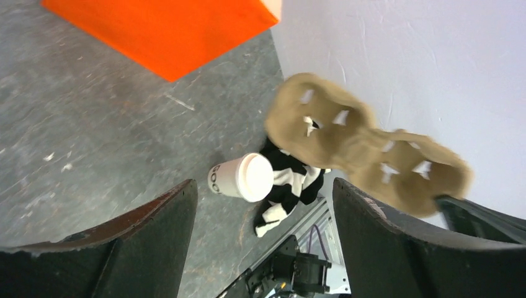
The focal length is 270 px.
**Question:** Before the grasp: does the cup fit within a 200 mm grip aperture? Write 1 for yes and 0 for no.
**Answer:** 1

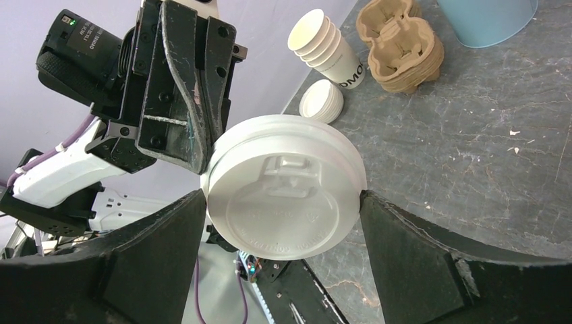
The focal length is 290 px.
**Question:** Before the grasp: does the white lid seen at (282, 179) fit within a 48 mm grip aperture? Write 1 for yes and 0 for no.
**Answer:** 0

